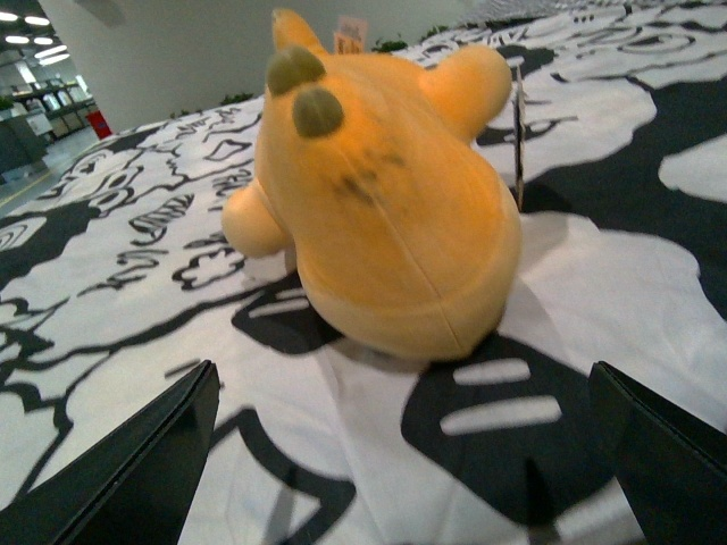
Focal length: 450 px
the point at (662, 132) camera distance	339 mm
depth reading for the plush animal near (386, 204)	149 mm
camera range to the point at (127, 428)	77 mm
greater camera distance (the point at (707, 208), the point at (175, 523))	the point at (707, 208)
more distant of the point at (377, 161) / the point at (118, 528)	the point at (377, 161)
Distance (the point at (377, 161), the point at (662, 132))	301 mm
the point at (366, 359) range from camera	209 mm
